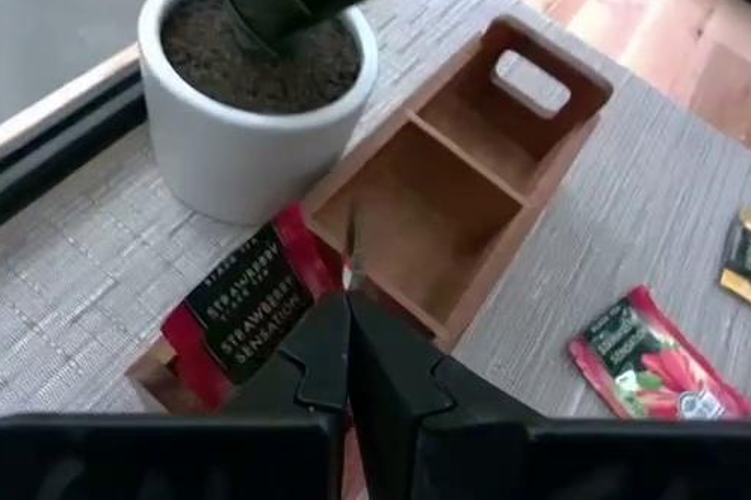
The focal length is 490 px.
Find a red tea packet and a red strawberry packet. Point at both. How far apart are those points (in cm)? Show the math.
Red tea packet: pixel (225, 327), depth: about 15.7 cm
Red strawberry packet: pixel (649, 372), depth: about 23.9 cm
Offset in the image plane: about 19.8 cm
Depth offset = 23.9 - 15.7 = 8.2 cm
Straight-line distance = sqrt(offset in the image plane^2 + depth offset^2) = sqrt(19.8^2 + 8.2^2) = 21.4 cm
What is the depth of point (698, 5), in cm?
41.6
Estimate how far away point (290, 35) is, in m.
0.187
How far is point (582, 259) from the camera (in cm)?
26.6
